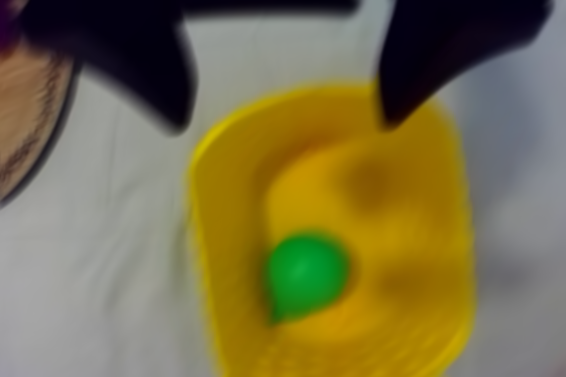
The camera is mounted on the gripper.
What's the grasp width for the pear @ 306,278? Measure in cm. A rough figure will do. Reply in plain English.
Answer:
About 7 centimeters.
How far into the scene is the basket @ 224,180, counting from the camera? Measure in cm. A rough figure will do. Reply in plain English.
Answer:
Estimated at 31 centimeters.
